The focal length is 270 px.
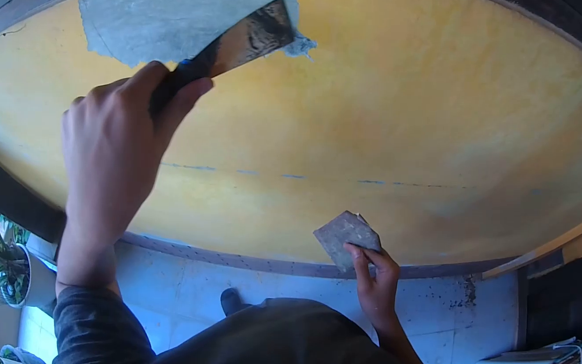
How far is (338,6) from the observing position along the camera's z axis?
18.8 cm

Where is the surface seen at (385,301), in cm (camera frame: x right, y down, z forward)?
(15.0, 19.0, 38.1)

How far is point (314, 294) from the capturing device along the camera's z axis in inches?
56.61

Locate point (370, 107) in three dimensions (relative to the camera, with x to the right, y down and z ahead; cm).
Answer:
(9.5, -8.6, 30.1)

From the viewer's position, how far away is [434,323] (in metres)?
1.281

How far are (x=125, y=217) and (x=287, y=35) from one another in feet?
0.691

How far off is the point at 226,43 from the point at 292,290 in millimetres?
1471

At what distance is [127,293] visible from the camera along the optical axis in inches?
56.78

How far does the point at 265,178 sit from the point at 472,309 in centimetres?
161.8

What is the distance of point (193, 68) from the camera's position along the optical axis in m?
0.196

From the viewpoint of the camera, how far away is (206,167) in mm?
472

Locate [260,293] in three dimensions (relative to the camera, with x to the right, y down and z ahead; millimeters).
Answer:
(-163, 635, 1445)

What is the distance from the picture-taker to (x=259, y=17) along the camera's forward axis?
193 mm

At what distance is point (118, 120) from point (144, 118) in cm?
2.1

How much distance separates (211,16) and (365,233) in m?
0.371

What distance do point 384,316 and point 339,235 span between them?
0.527 feet

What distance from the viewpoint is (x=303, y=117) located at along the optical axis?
0.331 m

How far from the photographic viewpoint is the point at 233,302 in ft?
4.995
